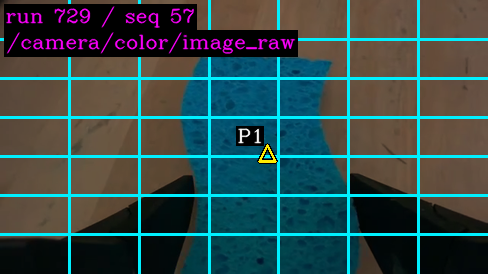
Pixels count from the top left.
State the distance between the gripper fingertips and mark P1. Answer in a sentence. Measured at the fingertips, my distance to mark P1 is 0.6 inches.
